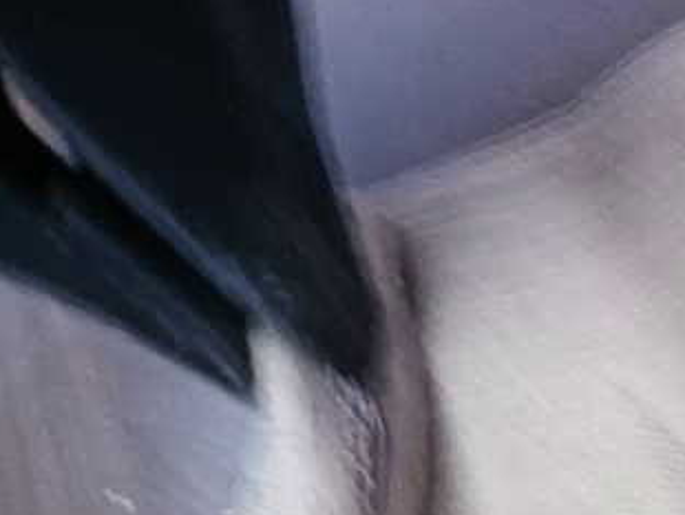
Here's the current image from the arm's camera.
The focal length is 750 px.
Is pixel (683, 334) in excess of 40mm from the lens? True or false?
True
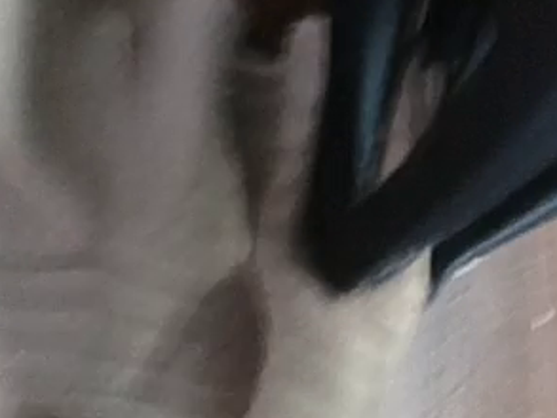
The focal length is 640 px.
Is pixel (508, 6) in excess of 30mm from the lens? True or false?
True
